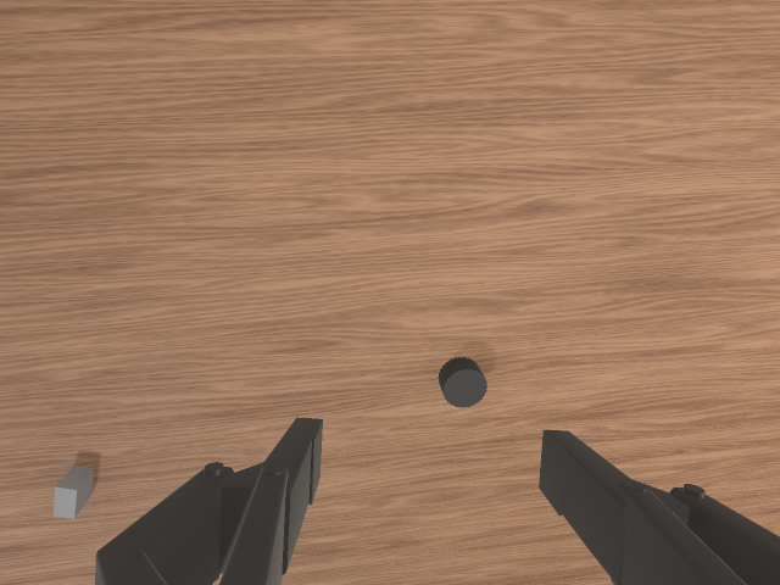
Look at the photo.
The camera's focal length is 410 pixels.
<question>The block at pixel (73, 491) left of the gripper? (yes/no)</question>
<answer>Yes</answer>
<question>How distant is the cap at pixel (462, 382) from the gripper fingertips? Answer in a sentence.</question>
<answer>The cap at pixel (462, 382) sits 24.9 centimetres from the gripper's fingertips.</answer>
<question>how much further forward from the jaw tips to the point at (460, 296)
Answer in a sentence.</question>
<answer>The forward distance from the fingertips along the approach axis to the point at (460, 296) is 23.7 centimetres.</answer>
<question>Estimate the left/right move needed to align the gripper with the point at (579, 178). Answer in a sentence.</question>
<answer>Seen from the wrist camera, the point at (579, 178) is offset from the fingertips by 15.3 centimetres right.</answer>
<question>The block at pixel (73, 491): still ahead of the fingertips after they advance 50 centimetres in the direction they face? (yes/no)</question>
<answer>No</answer>
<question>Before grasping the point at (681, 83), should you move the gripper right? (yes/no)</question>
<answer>Yes</answer>
